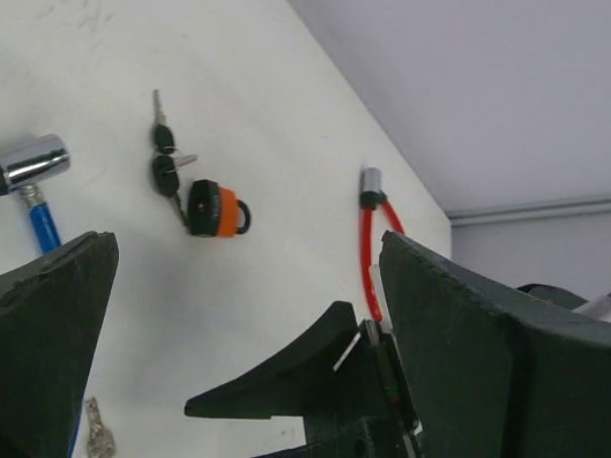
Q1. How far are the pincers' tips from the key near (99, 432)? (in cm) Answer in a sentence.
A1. The key near (99, 432) sits 21.2 centimeters from the gripper's fingertips.

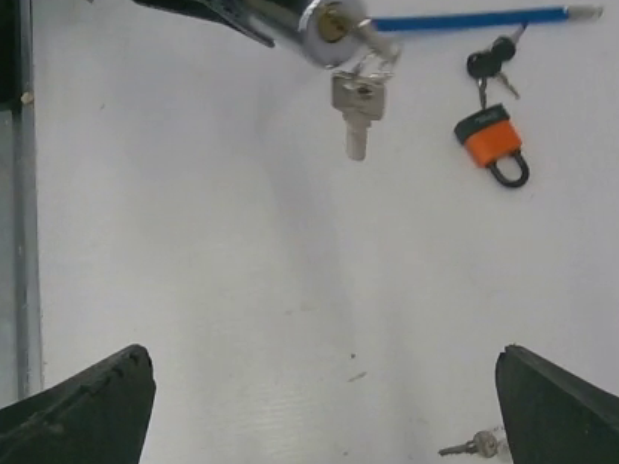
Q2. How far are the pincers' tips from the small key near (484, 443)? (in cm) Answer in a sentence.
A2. The small key near (484, 443) sits 31.7 centimeters from the gripper's fingertips.

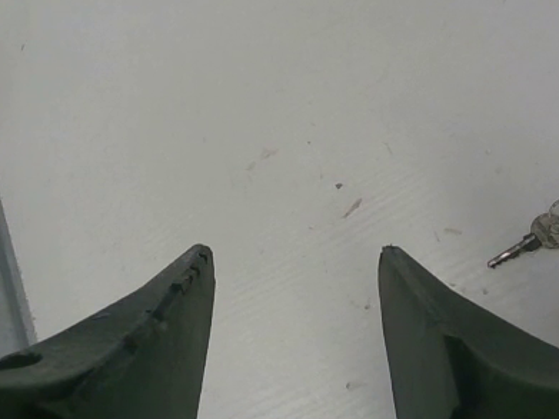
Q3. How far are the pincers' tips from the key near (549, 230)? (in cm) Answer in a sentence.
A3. The key near (549, 230) sits 18.4 centimeters from the gripper's fingertips.

